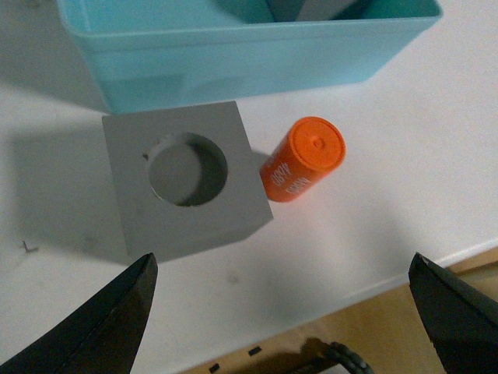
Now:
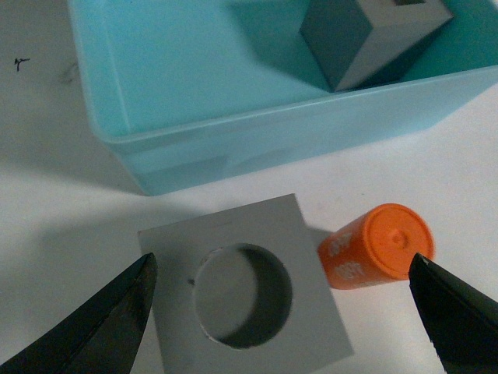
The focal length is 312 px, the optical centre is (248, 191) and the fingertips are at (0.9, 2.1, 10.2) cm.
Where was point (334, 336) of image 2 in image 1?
[260, 207]
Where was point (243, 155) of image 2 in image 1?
[198, 78]
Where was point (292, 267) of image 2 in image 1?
[228, 152]
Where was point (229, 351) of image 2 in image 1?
[173, 207]
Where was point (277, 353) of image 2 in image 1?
[212, 213]
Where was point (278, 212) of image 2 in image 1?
[220, 112]
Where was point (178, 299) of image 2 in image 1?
[133, 168]
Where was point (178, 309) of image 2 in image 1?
[133, 174]
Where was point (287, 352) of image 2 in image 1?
[220, 213]
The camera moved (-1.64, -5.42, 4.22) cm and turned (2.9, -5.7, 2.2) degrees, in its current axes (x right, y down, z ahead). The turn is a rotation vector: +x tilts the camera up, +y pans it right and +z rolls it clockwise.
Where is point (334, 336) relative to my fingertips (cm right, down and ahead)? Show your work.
In image 1: (260, 207)
Lens distortion: small
Without the rotation = (260, 207) rotated by (-2.9, 5.7, -2.2) degrees = (292, 222)
Parallax in y = 222 - 336 = -114 px
Pixels from centre = 222 - 191 = 31 px
Depth = (focal length * move down - pixels from centre * move ahead) / parallax = (312 * (-5.42) - 31 * 4.22) / (-114) = (-1691.04 - 130.82) / (-114) = -1821.86 / (-114) = 16.0 cm
Right of the camera = (x - centre x) * depth / focal length = (334 - 248) * 16.0 / 312 = 4.4 cm
Down from the camera = (y - centre y) * depth / focal length = (336 - 191) * 16.0 / 312 = 7.4 cm
From the fingertips = (right, down, depth) - fingertips = (4.4, 7.4, 16.0) - (0.9, 2.1, 10.2) = (3.5, 5.3, 5.8) cm
Between the fingers? no
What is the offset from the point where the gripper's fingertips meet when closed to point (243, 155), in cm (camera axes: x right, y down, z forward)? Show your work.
In image 1: (198, 78)
Lens distortion: small
Without the rotation = (198, 78) rotated by (-2.9, 5.7, -2.2) degrees = (226, 98)
Parallax in y = 98 - 155 = -57 px
Pixels from centre = 98 - 191 = -93 px
Depth = (focal length * move down - pixels from centre * move ahead) / parallax = (312 * (-5.42) - (-93) * 4.22) / (-57) = (-1691.04 - (-392.46)) / (-57) = -1298.58 / (-57) = 22.8 cm
Right of the camera = (x - centre x) * depth / focal length = (243 - 248) * 22.8 / 312 = -0.4 cm
Down from the camera = (y - centre y) * depth / focal length = (155 - 191) * 22.8 / 312 = -2.6 cm
From the fingertips = (right, down, depth) - fingertips = (-0.4, -2.6, 22.8) - (0.9, 2.1, 10.2) = (-1.3, -4.7, 12.6) cm
Between the fingers? no
